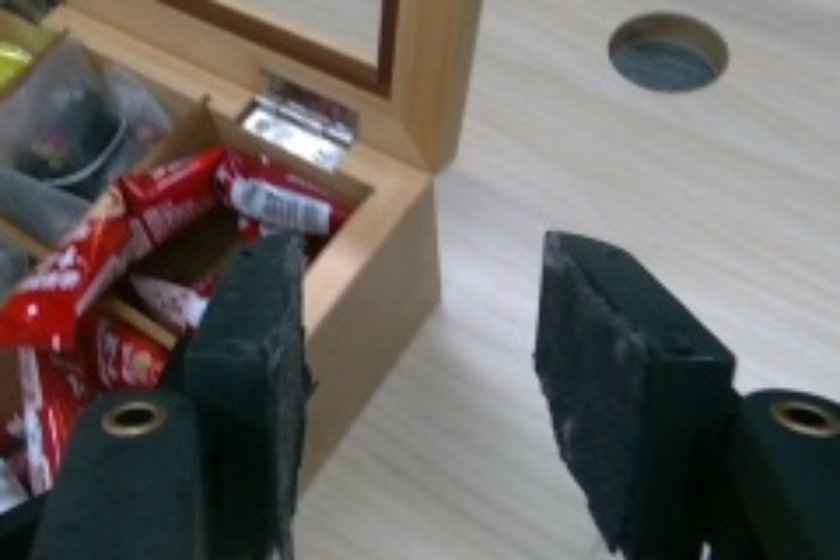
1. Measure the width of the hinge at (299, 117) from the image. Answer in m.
0.019 m
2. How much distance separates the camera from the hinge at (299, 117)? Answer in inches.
9.3 in
